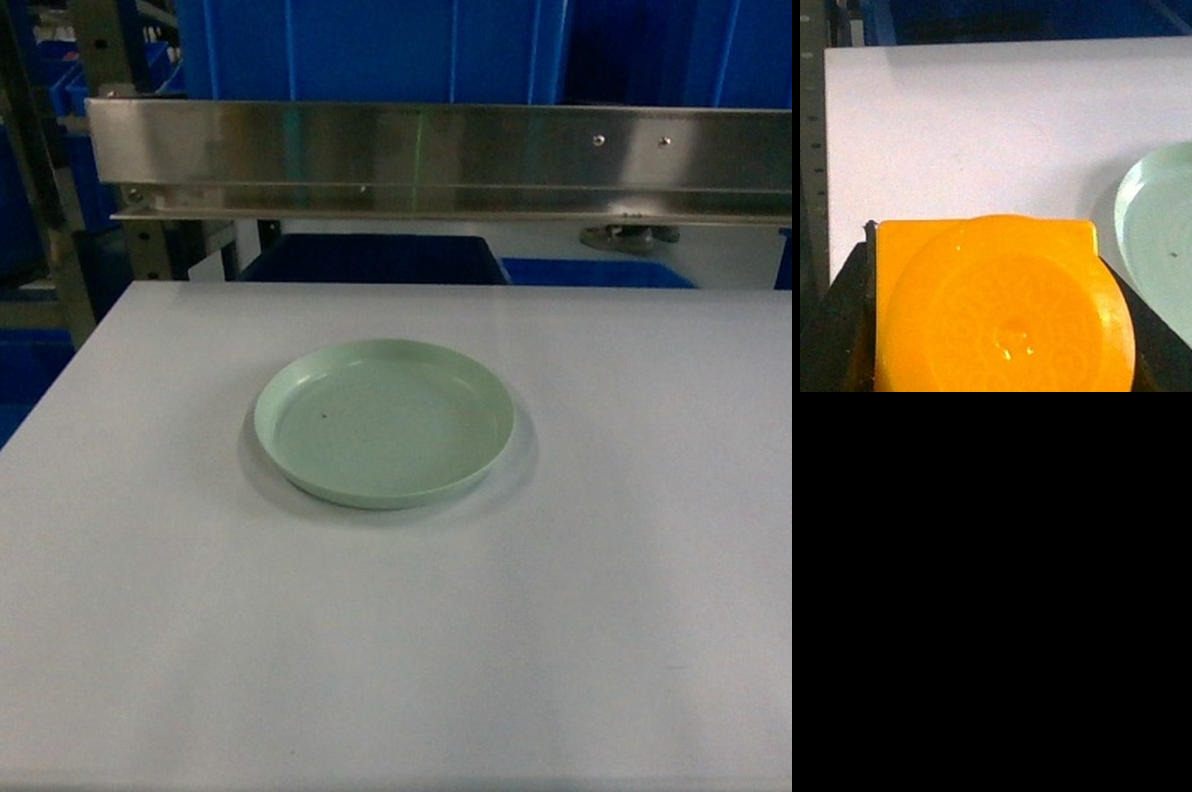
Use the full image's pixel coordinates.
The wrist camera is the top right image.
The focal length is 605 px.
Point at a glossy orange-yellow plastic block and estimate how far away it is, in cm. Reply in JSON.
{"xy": [999, 351], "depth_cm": 6.5}
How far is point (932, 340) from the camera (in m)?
0.066
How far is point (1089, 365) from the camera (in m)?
0.067
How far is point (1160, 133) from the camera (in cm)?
48.3
